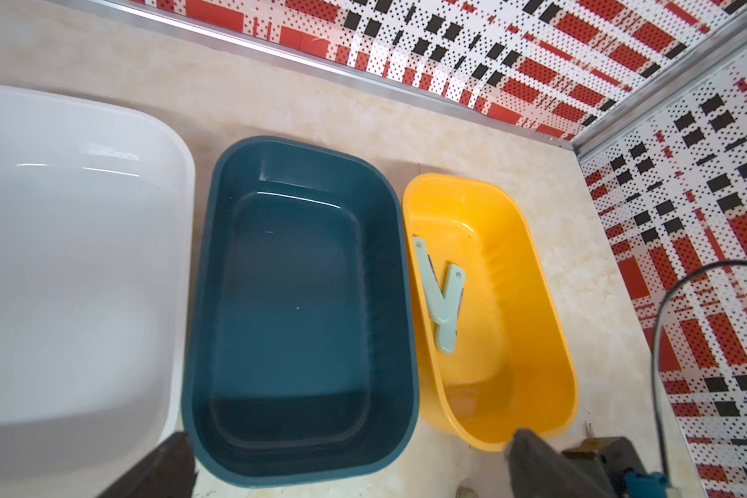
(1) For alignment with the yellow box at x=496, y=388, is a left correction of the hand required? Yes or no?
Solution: no
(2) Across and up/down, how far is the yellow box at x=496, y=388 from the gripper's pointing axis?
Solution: It's 16 centimeters right and 19 centimeters down.
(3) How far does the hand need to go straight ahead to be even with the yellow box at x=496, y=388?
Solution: That'd be 20 centimeters.
